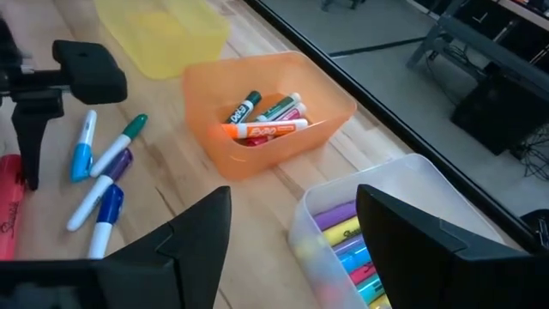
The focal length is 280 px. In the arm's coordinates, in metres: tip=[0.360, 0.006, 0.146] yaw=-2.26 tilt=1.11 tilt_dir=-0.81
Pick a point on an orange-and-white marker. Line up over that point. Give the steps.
Orange-and-white marker: pixel (273, 128)
Spot straight below the gripper: (237, 304)
Error right in the image ~ 0.019 m
Error up in the image ~ 0.179 m
Image right, in the arm's axes = (cos(yaw), sin(yaw)) = (cos(-2.26), sin(-2.26)) = (-0.636, -0.772)
Image up, in the arm's axes = (-sin(yaw), cos(yaw)) = (0.772, -0.636)
Move = error right * image right + error up * image up = 0.019 * (-0.636, -0.772) + 0.179 * (0.772, -0.636) = (0.126, -0.129) m
New position = tip + move = (0.360, 0.006) + (0.126, -0.129) = (0.486, -0.123) m
Distance to move = sqrt(0.126**2 + (-0.129)**2) = 0.180 m
Lined up before the move (within 0.02 m)? 0.180 >= 0.02, so no
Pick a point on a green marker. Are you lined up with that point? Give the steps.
Green marker: pixel (132, 130)
Spot straight below the gripper: (237, 304)
Error right in the image ~ -0.129 m
Error up in the image ~ 0.154 m
Image right, in the arm's axes = (cos(yaw), sin(yaw)) = (cos(-2.26), sin(-2.26)) = (-0.636, -0.772)
Image up, in the arm's axes = (-sin(yaw), cos(yaw)) = (0.772, -0.636)
Move = error right * image right + error up * image up = -0.129 * (-0.636, -0.772) + 0.154 * (0.772, -0.636) = (0.201, 0.002) m
New position = tip + move = (0.360, 0.006) + (0.201, 0.002) = (0.561, 0.008) m
Distance to move = sqrt(0.201**2 + 0.002**2) = 0.201 m
Lined up (within 0.02 m)? 0.201 >= 0.02, so no
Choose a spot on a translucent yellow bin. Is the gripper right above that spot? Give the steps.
Translucent yellow bin: pixel (155, 43)
Spot straight below the gripper: (237, 304)
Error right in the image ~ -0.130 m
Error up in the image ~ 0.251 m
Image right, in the arm's axes = (cos(yaw), sin(yaw)) = (cos(-2.26), sin(-2.26)) = (-0.636, -0.772)
Image up, in the arm's axes = (-sin(yaw), cos(yaw)) = (0.772, -0.636)
Move = error right * image right + error up * image up = -0.130 * (-0.636, -0.772) + 0.251 * (0.772, -0.636) = (0.276, -0.059) m
New position = tip + move = (0.360, 0.006) + (0.276, -0.059) = (0.636, -0.053) m
Distance to move = sqrt(0.276**2 + (-0.059)**2) = 0.282 m
Lined up (within 0.02 m)? 0.282 >= 0.02, so no
